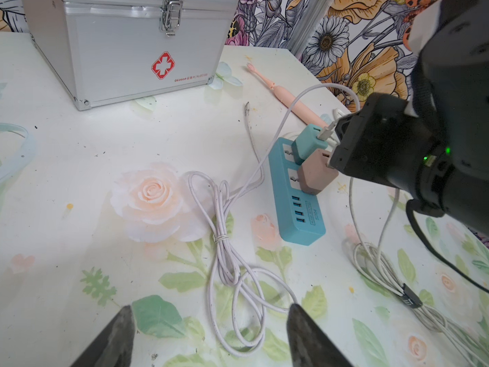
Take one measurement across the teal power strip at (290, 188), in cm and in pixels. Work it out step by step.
Actual span ≈ 16.0 cm
Opposite edges: (277, 140), (306, 245)
Apparent span = √((306 - 277)² + (245 - 140)²) = 109 px
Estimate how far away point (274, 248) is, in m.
0.296
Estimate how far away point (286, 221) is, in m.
0.305
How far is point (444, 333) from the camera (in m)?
0.296
